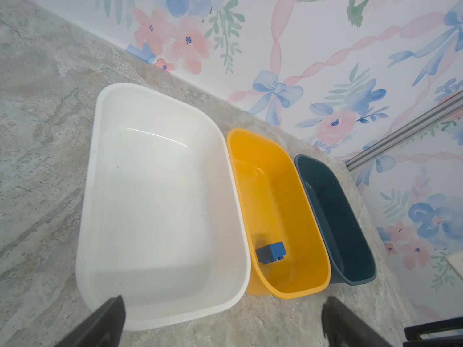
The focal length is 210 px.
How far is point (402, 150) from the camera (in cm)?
71.7
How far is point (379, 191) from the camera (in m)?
0.750
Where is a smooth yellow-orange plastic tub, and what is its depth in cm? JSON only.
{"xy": [278, 214], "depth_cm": 39.9}
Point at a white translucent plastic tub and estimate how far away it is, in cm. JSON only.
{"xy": [163, 247], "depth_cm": 24.7}
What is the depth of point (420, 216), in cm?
65.2
